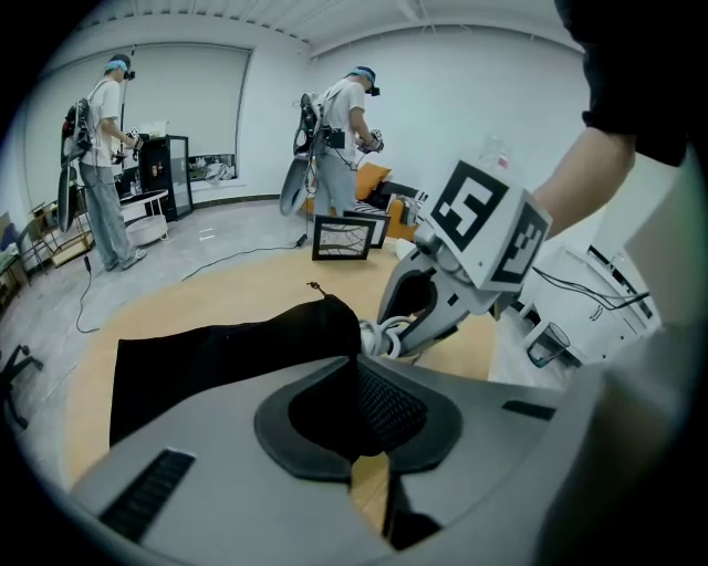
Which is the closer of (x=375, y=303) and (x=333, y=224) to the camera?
(x=375, y=303)

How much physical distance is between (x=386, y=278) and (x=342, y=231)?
0.504 feet

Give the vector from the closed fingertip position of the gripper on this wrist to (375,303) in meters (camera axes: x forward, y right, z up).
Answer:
(0.209, 0.042, 0.001)

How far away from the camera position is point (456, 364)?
229mm

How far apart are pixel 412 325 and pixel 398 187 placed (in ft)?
5.947

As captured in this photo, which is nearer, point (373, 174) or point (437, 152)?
point (437, 152)

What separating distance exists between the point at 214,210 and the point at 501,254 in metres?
2.791

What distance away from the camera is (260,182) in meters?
2.306

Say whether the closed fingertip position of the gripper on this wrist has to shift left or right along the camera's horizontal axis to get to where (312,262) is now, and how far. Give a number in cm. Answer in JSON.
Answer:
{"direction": "left", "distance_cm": 9.8}

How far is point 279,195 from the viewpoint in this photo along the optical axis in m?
2.625

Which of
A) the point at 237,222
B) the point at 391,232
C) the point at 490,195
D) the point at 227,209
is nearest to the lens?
the point at 490,195

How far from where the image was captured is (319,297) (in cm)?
30.4

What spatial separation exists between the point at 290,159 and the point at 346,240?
9.575 feet

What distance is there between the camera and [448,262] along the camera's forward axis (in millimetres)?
131

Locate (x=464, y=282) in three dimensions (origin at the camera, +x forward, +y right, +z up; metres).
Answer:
(0.124, 0.096, -0.005)

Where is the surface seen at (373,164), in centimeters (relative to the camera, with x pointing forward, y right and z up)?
(168.0, 26.8, 128.6)

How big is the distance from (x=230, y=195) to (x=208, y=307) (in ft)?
9.112

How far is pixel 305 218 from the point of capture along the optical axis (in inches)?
80.31

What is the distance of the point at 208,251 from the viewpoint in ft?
3.575

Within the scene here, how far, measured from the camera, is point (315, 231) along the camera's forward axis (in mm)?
361

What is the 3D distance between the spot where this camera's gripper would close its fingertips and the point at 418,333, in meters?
0.076

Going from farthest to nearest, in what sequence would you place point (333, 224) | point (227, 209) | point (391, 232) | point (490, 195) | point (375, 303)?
point (227, 209)
point (391, 232)
point (333, 224)
point (375, 303)
point (490, 195)

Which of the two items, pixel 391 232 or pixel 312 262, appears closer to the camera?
pixel 312 262

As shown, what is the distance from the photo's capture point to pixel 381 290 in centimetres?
35.6

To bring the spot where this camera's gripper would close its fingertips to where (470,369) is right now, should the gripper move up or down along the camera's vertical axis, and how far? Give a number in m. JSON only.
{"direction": "down", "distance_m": 0.103}

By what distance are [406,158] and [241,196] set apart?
2.415 metres

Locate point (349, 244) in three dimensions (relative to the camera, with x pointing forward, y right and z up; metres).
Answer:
(0.411, -0.002, 0.080)
